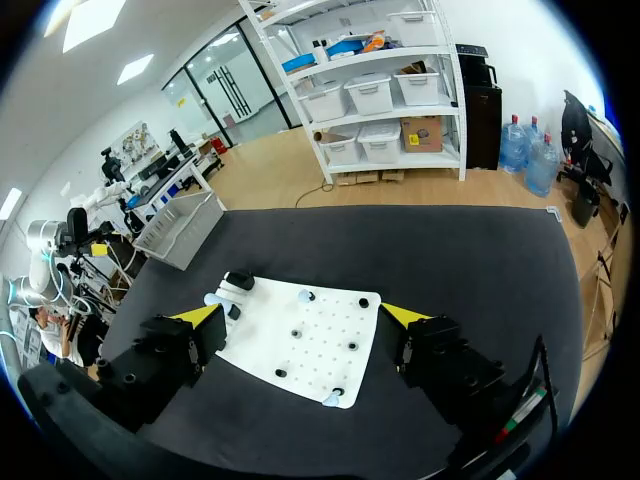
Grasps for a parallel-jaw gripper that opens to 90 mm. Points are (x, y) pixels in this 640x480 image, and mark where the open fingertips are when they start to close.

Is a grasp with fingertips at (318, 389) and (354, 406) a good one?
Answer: Yes

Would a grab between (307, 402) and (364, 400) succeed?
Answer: Yes

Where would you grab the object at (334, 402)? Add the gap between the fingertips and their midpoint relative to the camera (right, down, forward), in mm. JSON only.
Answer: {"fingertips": [[323, 390], [350, 403]], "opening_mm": 38, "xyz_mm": [33, 188, 188]}

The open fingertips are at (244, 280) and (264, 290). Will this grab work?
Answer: No

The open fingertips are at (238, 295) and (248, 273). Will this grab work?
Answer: Yes

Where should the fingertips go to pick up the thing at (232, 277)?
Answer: [[228, 295], [256, 271]]

